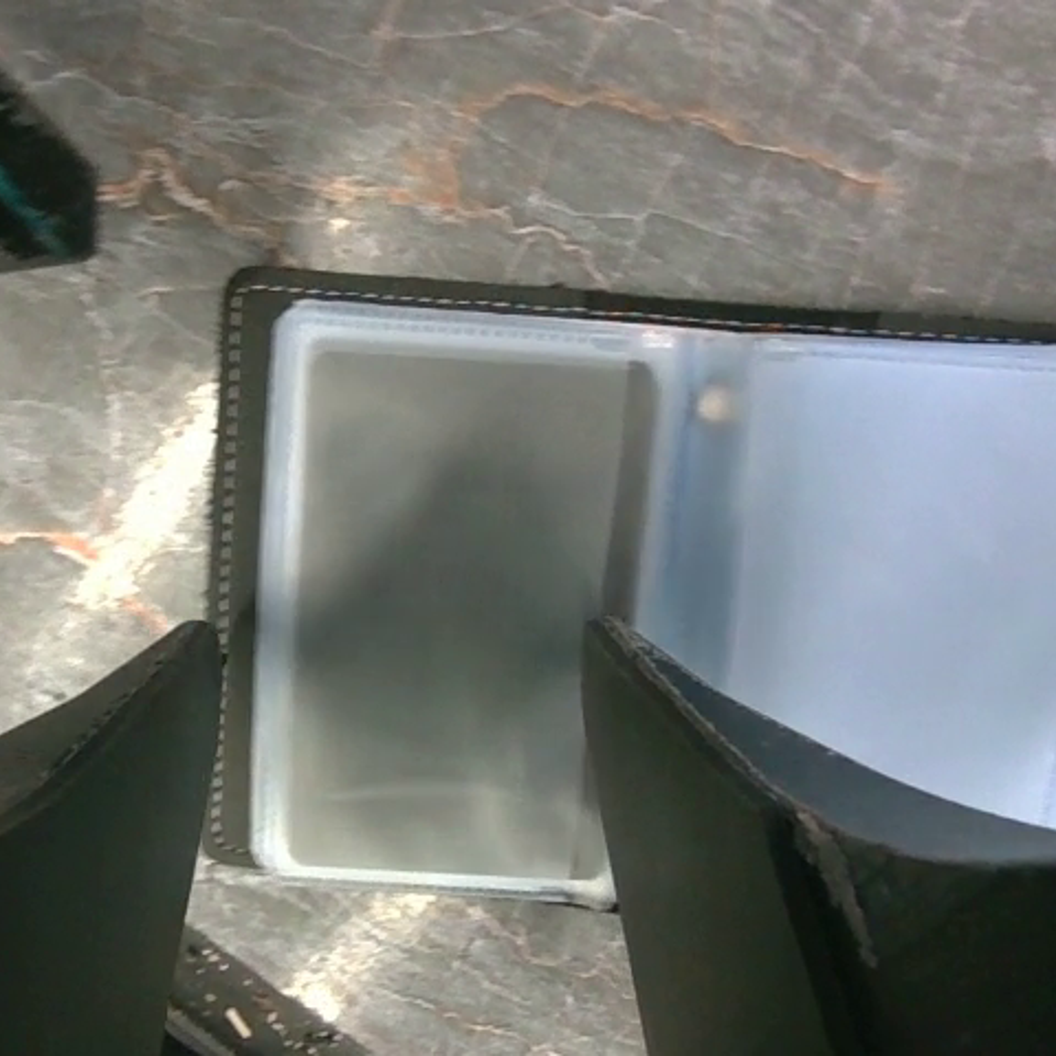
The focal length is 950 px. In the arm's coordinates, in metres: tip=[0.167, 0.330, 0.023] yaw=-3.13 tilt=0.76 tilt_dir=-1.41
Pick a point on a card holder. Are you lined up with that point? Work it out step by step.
Card holder: pixel (903, 515)
Where the gripper would land, going straight down: (413, 621)
Error right in the picture ≈ 0.077 m
Error up in the picture ≈ 0.019 m
Picture right, in the arm's axes = (cos(yaw), sin(yaw)) = (cos(-3.13), sin(-3.13)) = (-1.000, -0.012)
Picture up, in the arm's axes = (-sin(yaw), cos(yaw)) = (0.012, -1.000)
Move = error right × picture right + error up × picture up = 0.077 × (-1.000, -0.012) + 0.019 × (0.012, -1.000) = (-0.077, -0.020) m
New position = tip + move = (0.167, 0.330) + (-0.077, -0.020) = (0.090, 0.310) m
Length of the move = √((-0.077)² + (-0.020)²) = 0.080 m
Lined up (within 0.02 m)? 0.080 ≥ 0.02, so no
